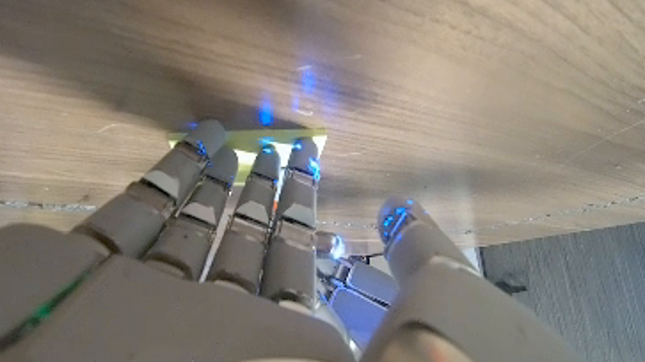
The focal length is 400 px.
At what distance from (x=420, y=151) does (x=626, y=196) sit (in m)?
0.280

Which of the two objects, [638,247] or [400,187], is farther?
[638,247]

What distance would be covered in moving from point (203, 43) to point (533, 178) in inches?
10.74

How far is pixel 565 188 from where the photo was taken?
354 millimetres

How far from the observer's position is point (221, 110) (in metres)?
0.168

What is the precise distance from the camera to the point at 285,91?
16.0 cm

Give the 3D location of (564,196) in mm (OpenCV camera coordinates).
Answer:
(215, 13, 380)

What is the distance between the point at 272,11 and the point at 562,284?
6.998ft

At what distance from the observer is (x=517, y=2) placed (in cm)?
12.7

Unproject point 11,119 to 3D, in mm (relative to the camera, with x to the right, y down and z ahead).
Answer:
(-131, -24, 157)

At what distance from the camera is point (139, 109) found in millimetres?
159

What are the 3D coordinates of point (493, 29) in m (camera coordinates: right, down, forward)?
(0.055, -0.046, 0.138)

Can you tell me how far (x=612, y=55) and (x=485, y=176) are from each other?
0.142 meters

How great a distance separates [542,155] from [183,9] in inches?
9.35

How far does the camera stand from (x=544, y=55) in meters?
0.156

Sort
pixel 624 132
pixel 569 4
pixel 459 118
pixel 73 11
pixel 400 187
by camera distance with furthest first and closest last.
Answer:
pixel 400 187 → pixel 624 132 → pixel 459 118 → pixel 569 4 → pixel 73 11

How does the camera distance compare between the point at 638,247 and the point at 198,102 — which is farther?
the point at 638,247

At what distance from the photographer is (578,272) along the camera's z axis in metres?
1.862

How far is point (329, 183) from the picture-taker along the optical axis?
280mm

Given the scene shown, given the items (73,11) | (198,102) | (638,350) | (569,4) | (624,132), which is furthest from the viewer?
(638,350)

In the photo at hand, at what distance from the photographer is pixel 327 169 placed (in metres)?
0.250

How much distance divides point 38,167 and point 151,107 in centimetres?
10.0

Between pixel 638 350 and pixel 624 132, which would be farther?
pixel 638 350
